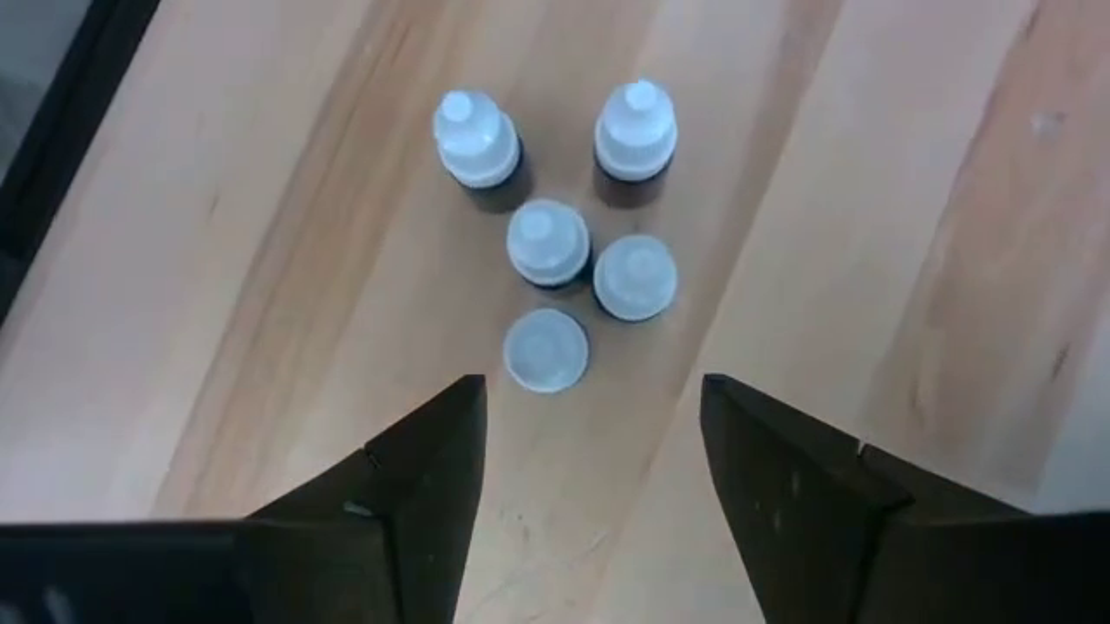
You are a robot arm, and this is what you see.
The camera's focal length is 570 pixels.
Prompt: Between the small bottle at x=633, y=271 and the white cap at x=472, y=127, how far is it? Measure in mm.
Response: It's about 43 millimetres.

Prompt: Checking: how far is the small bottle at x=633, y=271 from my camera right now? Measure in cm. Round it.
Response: Somewhere near 11 centimetres.

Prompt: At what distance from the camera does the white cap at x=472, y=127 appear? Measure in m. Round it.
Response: 0.11 metres, roughly.

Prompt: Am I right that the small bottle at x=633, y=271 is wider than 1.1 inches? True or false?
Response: false

